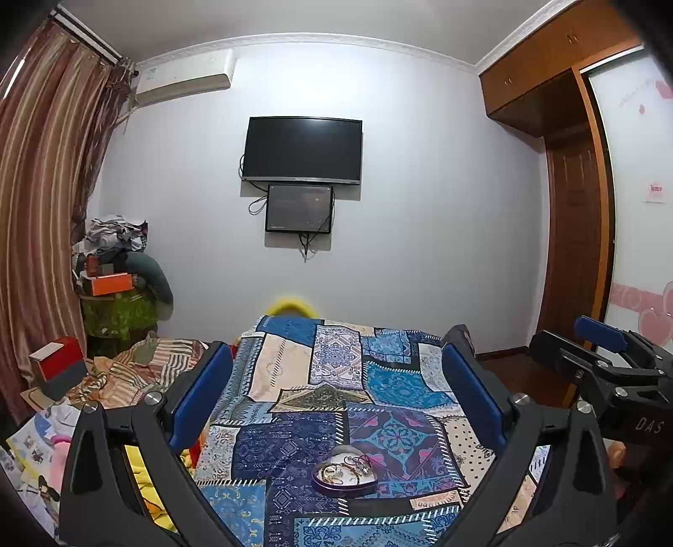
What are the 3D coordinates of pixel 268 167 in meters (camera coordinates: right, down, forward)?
(-0.420, -0.623, 1.431)

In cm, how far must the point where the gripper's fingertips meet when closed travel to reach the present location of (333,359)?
74.5

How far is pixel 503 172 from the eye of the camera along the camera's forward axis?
5.395ft

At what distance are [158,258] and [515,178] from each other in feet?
9.196

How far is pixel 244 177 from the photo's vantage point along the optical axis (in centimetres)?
142.9

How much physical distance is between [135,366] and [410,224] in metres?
1.721

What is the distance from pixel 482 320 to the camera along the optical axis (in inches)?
70.44

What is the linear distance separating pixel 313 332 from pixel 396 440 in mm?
579

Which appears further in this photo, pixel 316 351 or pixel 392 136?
pixel 392 136

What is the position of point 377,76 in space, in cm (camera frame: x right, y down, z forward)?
(28.6, -140.5, 146.9)

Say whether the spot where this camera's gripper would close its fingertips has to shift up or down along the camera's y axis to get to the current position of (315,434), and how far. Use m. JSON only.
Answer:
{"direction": "down", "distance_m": 0.264}

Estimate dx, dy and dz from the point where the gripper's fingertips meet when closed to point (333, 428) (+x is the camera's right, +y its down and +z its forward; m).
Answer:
(-0.008, 0.261, 0.293)

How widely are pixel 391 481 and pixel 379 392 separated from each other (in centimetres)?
37.2

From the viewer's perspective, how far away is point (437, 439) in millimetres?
399

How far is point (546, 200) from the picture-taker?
168.8 centimetres

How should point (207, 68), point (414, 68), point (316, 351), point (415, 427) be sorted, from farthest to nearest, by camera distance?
1. point (414, 68)
2. point (207, 68)
3. point (316, 351)
4. point (415, 427)

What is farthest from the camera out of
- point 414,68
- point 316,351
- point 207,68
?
point 414,68

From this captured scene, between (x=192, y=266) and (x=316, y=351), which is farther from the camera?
(x=192, y=266)

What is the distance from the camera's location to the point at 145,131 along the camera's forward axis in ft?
4.455

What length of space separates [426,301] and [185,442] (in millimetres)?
1785

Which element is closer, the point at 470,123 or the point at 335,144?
the point at 335,144

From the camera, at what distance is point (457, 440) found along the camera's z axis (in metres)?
0.394

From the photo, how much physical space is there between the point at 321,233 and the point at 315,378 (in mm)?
968

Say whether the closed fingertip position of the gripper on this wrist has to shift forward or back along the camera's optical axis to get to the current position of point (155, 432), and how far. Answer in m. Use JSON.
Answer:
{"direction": "back", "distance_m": 0.078}

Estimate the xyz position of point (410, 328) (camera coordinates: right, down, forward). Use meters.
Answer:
(0.506, 0.403, 1.730)

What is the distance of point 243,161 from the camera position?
141.3cm

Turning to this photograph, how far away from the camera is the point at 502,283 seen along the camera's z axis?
1763 mm
